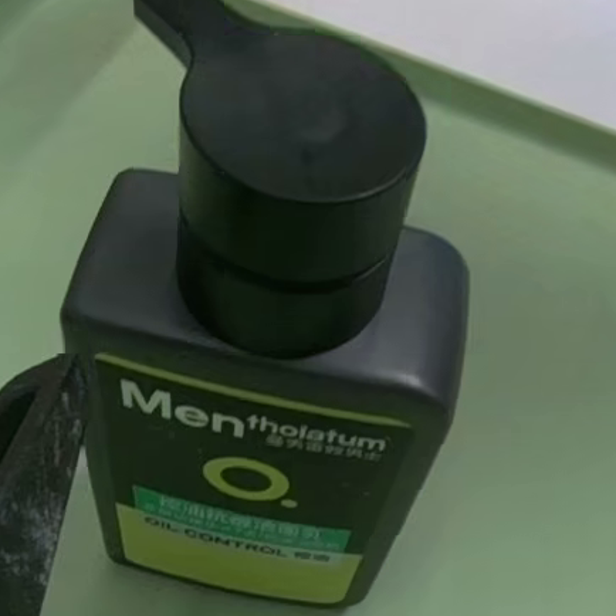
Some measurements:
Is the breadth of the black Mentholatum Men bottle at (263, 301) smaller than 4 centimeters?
No
